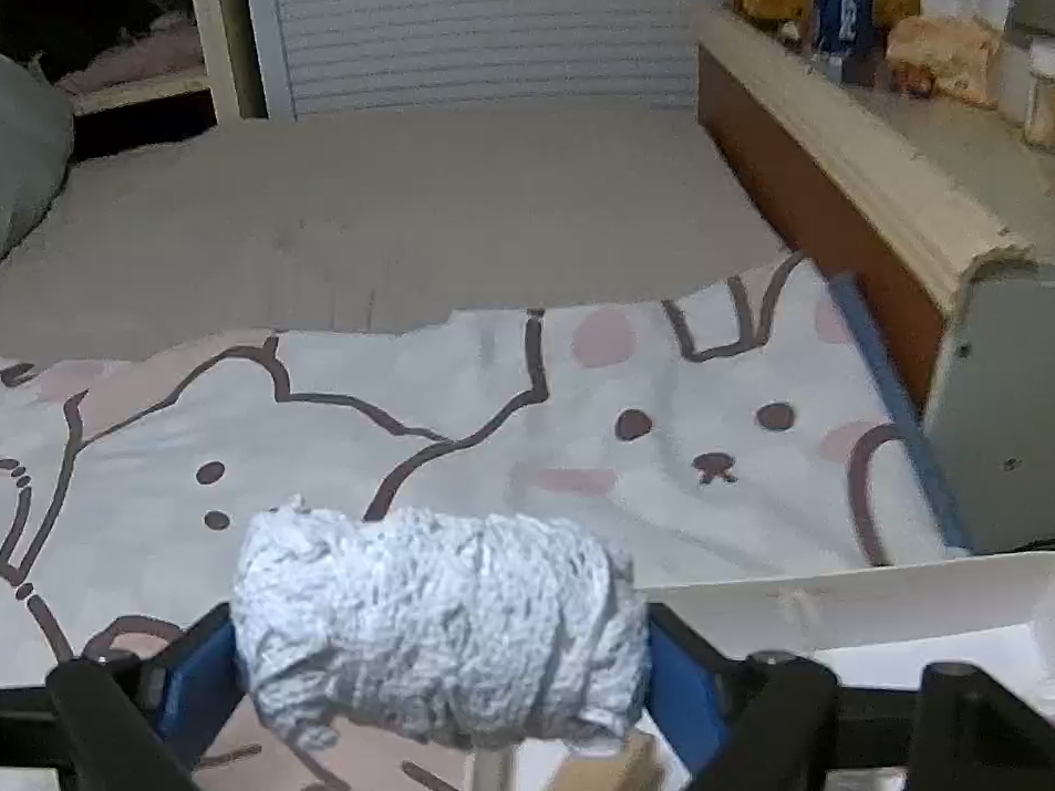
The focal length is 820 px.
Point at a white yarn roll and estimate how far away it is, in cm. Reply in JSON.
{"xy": [458, 633], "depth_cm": 11.4}
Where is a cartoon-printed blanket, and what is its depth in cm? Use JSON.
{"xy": [716, 433], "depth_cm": 45.9}
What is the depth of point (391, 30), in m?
1.062
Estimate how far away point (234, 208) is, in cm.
89.0
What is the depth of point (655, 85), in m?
1.060
